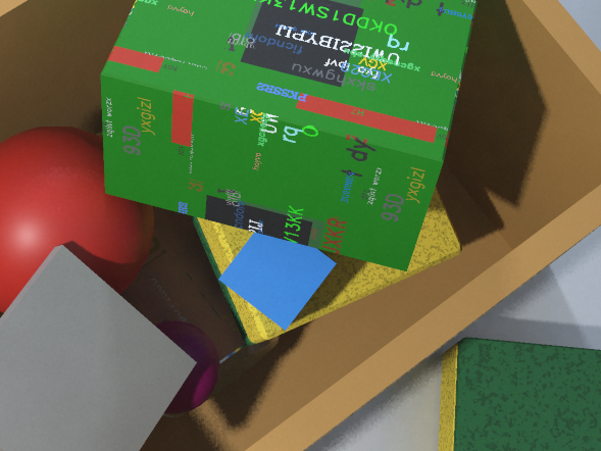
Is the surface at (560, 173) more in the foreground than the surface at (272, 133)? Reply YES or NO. NO
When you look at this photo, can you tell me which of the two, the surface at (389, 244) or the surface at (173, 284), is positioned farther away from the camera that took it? the surface at (173, 284)
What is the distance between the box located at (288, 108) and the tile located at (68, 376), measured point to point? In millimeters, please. 127 mm
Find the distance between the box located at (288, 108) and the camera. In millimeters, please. 388 mm
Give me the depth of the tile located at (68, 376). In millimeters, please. 422 mm
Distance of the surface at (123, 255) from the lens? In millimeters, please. 450 mm
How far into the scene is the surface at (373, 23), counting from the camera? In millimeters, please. 416 mm
